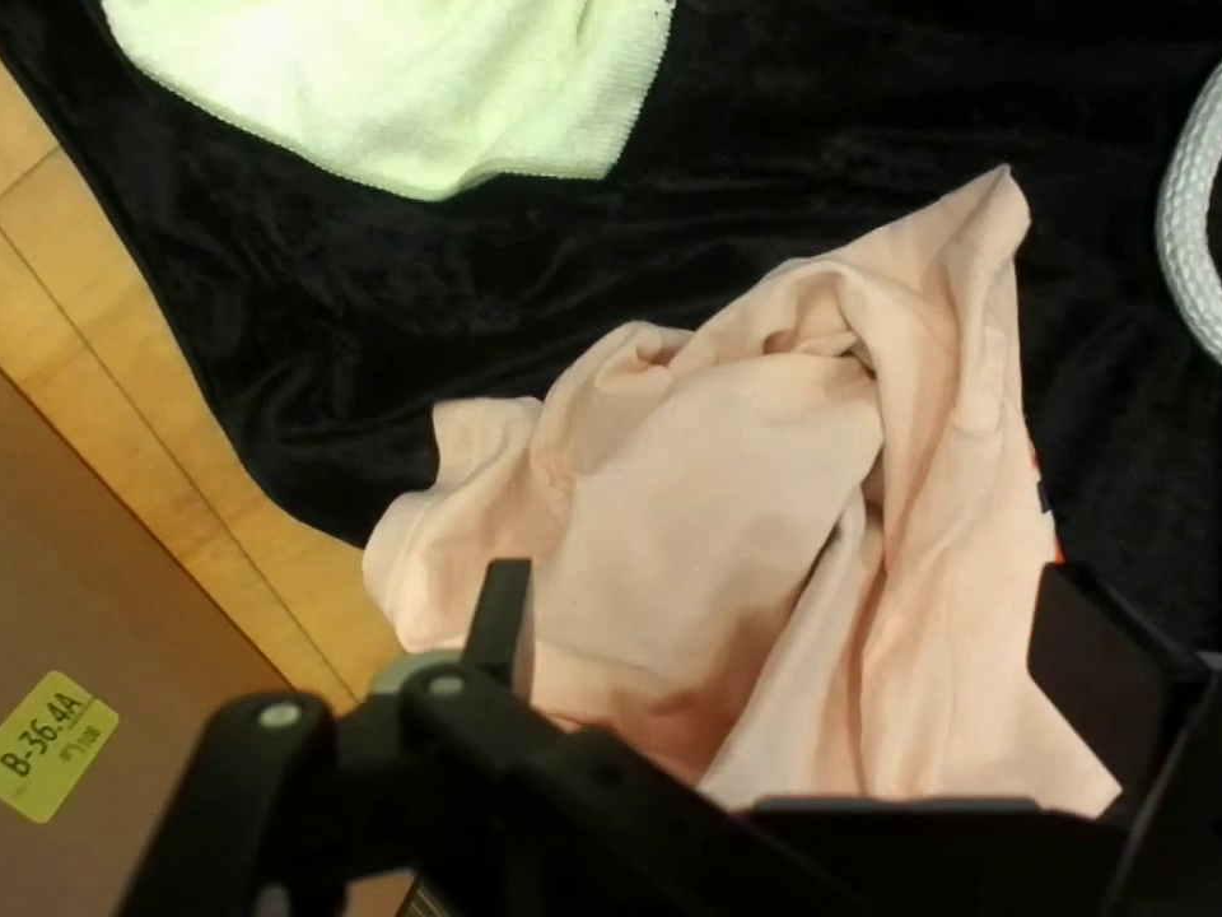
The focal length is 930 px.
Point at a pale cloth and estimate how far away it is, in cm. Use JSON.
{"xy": [756, 488], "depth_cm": 26.3}
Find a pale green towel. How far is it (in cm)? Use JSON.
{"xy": [429, 93], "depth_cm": 30.7}
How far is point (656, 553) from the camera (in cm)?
26.3
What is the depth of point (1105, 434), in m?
0.308
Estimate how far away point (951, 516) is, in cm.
28.0
